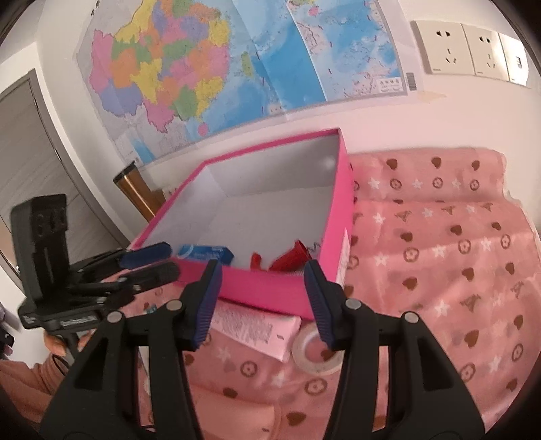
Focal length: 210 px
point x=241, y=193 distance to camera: 45.9 cm
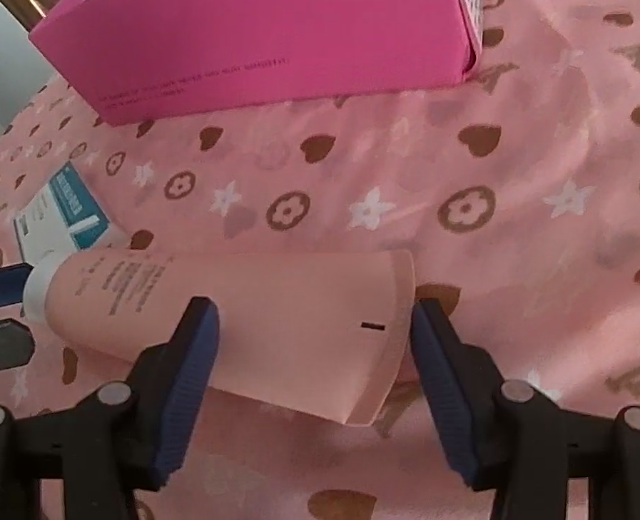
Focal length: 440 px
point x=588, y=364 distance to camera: 10.8 cm
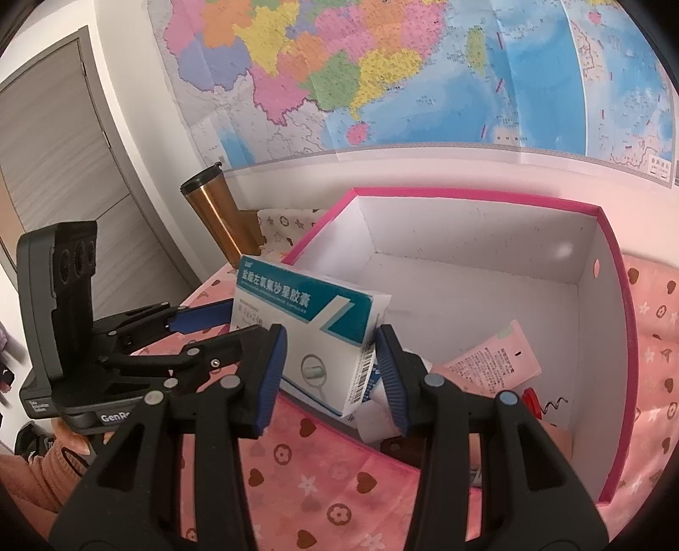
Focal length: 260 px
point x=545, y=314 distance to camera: 19.8 cm
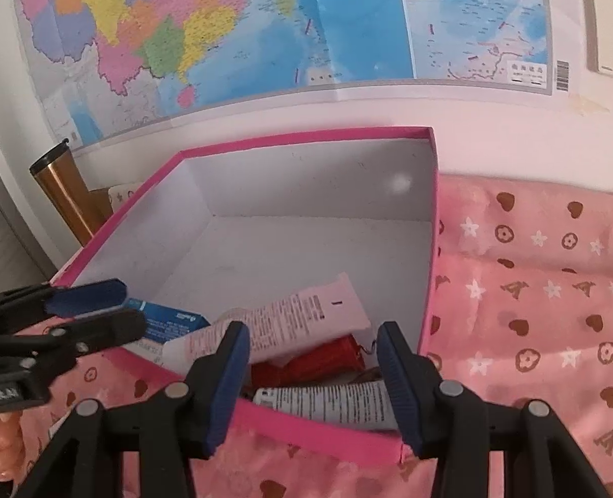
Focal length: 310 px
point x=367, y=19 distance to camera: 21.7 cm
